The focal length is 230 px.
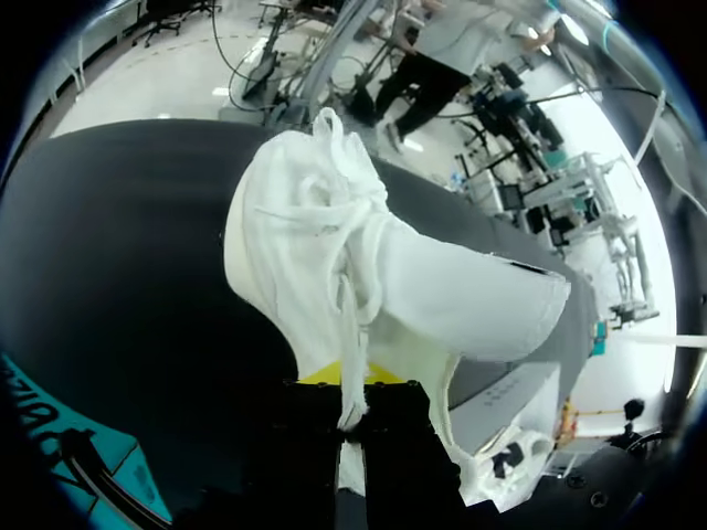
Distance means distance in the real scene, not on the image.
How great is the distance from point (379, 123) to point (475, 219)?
1.543m

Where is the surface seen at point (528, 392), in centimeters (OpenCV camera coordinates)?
(28.5, 19.8, 26.2)

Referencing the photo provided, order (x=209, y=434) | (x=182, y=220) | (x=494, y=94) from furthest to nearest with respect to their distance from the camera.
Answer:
(x=494, y=94) > (x=182, y=220) > (x=209, y=434)

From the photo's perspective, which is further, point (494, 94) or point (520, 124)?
point (494, 94)

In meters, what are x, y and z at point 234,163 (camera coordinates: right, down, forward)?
(-0.142, -0.128, 0.232)

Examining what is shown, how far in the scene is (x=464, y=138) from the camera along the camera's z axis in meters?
2.353

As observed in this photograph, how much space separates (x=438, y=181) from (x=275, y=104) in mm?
1389

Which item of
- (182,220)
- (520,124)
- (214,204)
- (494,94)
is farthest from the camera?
(494,94)

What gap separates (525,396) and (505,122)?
222.6 cm

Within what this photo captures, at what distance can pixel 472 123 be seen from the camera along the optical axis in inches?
96.55

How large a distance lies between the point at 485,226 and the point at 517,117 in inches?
75.96

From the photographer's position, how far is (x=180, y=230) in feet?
0.621

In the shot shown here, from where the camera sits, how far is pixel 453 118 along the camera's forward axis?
2410mm

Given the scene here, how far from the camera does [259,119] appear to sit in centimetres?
78.0

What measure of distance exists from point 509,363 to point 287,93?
131.8cm

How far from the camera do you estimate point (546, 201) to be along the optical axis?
1.425 m

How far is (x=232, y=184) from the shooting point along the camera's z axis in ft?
0.743

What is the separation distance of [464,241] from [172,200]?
44.7 centimetres

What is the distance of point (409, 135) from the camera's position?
1727 millimetres

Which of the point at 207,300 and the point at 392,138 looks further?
the point at 392,138

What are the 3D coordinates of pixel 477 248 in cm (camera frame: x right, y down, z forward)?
(24.0, -4.3, 40.6)

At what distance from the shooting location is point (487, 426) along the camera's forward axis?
0.209m

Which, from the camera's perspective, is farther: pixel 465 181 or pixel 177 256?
pixel 465 181
